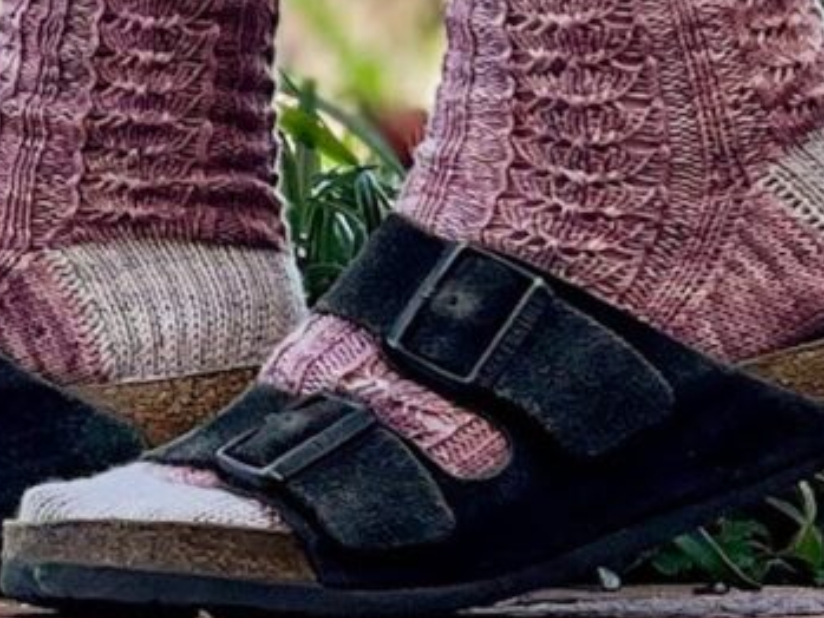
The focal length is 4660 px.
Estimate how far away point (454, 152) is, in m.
1.229
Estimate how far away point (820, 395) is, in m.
1.216
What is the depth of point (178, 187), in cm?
135.4
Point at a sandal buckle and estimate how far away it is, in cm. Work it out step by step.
Position in the image: (492, 338)
Edge pixels: (404, 359), (530, 270)
Size in the image = √((530 − 404)² + (359 − 270)²) = 154 px
Actual size ≈ 3.9 cm
Depth = focal length × actual size / size in the image = 4660 × 3.9 / 154 = 118.0 cm
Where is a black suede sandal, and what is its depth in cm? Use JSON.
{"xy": [560, 477], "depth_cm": 119.3}
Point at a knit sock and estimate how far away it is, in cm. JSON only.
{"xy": [622, 74], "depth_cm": 120.9}
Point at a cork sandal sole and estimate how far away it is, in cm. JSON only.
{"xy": [291, 588], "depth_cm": 117.8}
